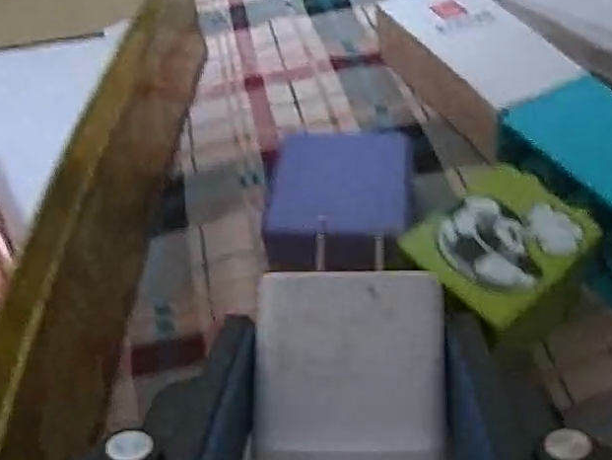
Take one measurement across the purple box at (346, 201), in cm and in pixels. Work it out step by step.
Actual span ≈ 3.8 cm
Edge pixels: (267, 201), (410, 201)
Apparent span = 410 - 267 = 143 px
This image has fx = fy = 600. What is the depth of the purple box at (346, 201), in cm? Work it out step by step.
Depth = focal length · actual span / apparent span = 600 · 3.8 / 143 = 15.9 cm
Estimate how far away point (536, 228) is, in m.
0.132
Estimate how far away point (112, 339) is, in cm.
14.5
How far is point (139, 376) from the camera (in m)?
0.144
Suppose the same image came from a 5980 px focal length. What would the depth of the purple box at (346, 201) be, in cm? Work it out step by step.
Depth = focal length · actual span / apparent span = 5980 · 3.8 / 143 = 158.9 cm
